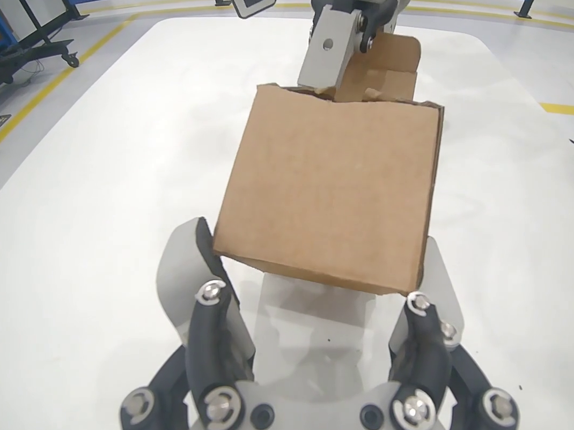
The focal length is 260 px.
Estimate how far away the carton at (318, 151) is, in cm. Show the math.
Physical span: about 8.4 cm
Edge pixels: (241, 138), (435, 173)
Span in the image = sqrt((435 - 241)^2 + (173 - 138)^2) = 197 px
Distance from the camera = focal length * physical span / span in the image = 260 * 8.4 / 197 = 11.1 cm
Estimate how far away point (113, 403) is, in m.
0.13
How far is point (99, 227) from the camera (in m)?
0.19
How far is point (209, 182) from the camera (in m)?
0.22
